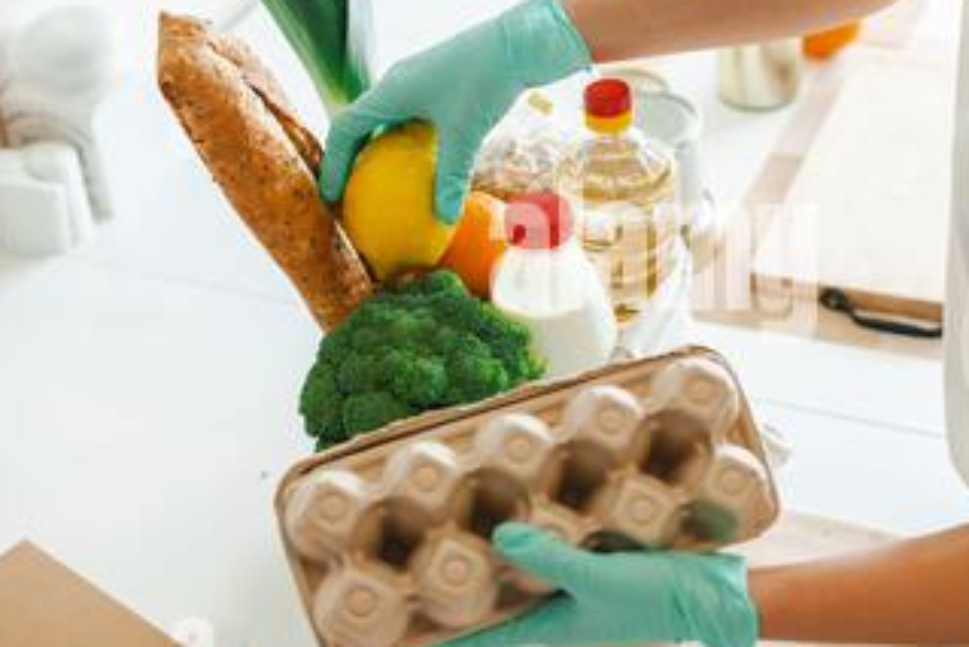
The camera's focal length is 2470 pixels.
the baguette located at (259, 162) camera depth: 4.8 ft
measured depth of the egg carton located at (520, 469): 4.2 ft
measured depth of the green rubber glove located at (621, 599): 4.2 ft
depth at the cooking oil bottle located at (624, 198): 5.5 ft
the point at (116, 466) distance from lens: 5.4 ft
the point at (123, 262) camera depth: 6.0 ft
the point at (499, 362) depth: 4.8 ft
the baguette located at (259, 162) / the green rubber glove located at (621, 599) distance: 1.2 ft
